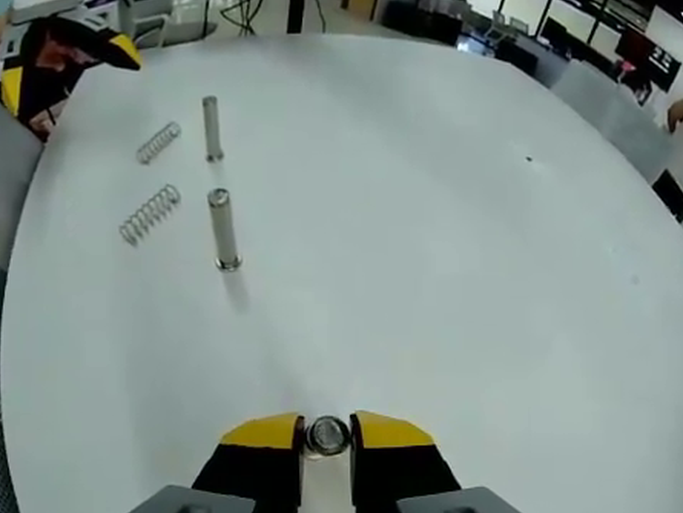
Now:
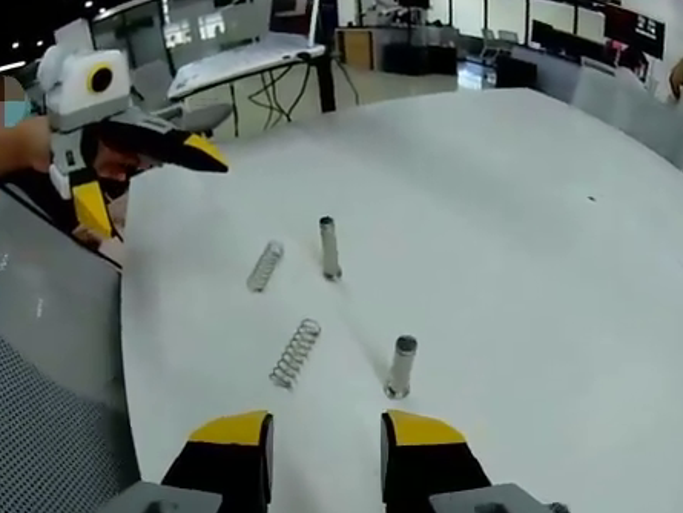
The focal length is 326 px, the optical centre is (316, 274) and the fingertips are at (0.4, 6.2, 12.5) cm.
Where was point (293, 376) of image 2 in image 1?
[141, 234]
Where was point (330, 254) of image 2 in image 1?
[212, 134]
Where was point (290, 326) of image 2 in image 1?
[154, 188]
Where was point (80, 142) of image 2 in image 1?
[25, 33]
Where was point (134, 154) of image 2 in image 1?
[72, 48]
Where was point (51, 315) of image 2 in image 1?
out of view
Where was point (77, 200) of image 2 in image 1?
[3, 82]
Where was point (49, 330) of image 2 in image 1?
out of view
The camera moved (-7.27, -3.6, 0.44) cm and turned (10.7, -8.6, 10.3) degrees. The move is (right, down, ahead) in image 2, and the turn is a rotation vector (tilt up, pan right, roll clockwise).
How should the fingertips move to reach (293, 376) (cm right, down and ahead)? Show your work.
In image 1: (141, 234)
Lens distortion: too large to triangulate
Depth: about 21.6 cm
Right of the camera: about -1.5 cm
Down from the camera: about 7.0 cm
From the fingertips = (right, down, depth) - fingertips = (-1.5, 7.0, 21.6) - (0.4, 6.2, 12.5) = (-1.9, 0.8, 9.1) cm
Between the fingers? no
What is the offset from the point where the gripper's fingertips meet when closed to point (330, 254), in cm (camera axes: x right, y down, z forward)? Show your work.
In image 1: (212, 134)
Lens distortion: too large to triangulate
Depth: about 26.2 cm
Right of the camera = (x - centre x) * depth / focal length = (330 - 316) * 26.2 / 326 = 1.1 cm
Down from the camera = (y - centre y) * depth / focal length = (254 - 274) * 26.2 / 326 = -1.6 cm
From the fingertips = (right, down, depth) - fingertips = (1.1, -1.6, 26.2) - (0.4, 6.2, 12.5) = (0.7, -7.8, 13.7) cm
Between the fingers? no
